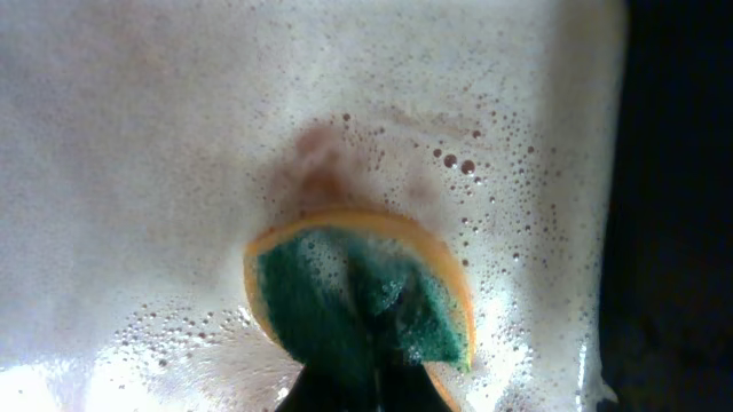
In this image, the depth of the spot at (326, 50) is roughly 84 mm.
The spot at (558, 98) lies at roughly 91 mm from the camera.
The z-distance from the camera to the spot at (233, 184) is 86 mm.
